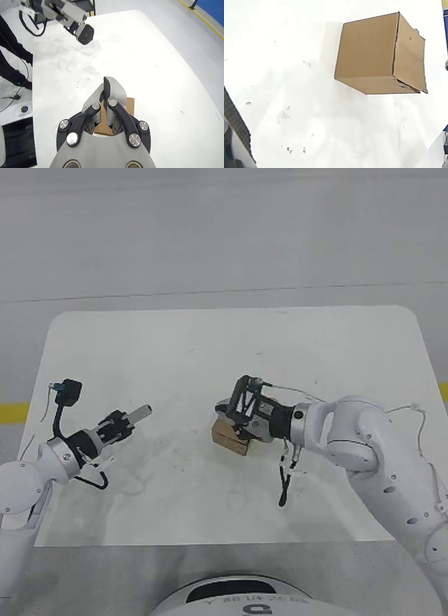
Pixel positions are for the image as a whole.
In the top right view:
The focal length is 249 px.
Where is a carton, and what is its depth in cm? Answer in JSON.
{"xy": [369, 60], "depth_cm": 28.8}
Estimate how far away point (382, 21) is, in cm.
29.8
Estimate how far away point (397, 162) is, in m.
0.428
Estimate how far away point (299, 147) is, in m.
0.255
